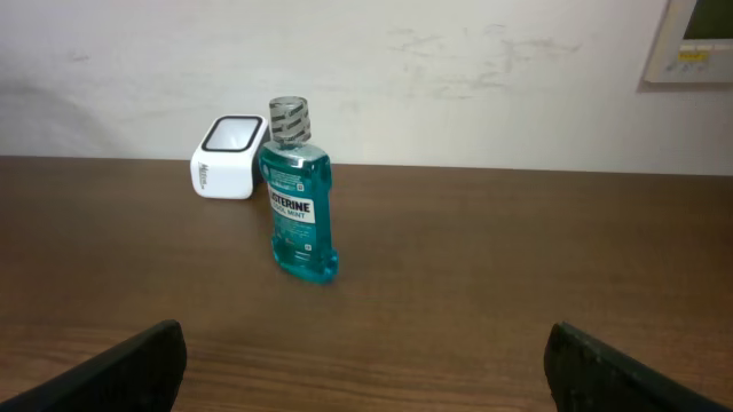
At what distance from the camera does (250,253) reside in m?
0.42

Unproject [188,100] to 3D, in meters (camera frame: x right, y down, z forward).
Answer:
(-0.294, -0.176, 0.623)

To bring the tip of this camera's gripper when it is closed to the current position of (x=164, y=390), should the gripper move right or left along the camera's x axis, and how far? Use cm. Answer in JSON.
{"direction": "left", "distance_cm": 4.6}

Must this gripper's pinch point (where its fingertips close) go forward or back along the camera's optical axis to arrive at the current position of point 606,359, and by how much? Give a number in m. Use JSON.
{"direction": "back", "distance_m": 0.022}

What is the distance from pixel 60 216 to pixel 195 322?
325 mm

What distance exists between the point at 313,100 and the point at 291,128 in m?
0.31

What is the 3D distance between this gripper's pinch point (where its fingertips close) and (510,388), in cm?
22.8

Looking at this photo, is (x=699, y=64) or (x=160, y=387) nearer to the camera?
(x=160, y=387)

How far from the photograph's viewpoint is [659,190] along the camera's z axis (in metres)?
0.54

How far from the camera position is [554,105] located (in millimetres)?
558

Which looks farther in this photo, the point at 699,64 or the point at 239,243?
the point at 699,64

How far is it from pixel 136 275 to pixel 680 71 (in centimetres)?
73.6

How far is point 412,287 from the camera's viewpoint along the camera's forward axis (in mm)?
367

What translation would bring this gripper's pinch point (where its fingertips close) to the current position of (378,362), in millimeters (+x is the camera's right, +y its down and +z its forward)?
(12, 90, 198)

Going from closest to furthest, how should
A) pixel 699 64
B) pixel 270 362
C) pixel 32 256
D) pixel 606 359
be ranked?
pixel 606 359, pixel 270 362, pixel 32 256, pixel 699 64

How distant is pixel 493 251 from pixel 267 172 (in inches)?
10.21

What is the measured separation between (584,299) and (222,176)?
454 millimetres

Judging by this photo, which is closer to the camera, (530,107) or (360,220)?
(360,220)

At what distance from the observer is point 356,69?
568 mm

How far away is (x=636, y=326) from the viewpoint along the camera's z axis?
0.32 m

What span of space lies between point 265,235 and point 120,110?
416 millimetres

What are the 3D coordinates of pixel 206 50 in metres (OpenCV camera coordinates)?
(-0.246, -0.242, 0.580)

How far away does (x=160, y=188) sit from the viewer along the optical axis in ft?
1.88

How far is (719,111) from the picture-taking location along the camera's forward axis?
0.53m

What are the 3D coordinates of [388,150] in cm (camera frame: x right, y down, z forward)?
(4.3, -9.1, 62.5)

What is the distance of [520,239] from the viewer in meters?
0.44

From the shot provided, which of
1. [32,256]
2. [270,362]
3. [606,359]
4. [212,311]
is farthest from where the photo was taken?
[32,256]
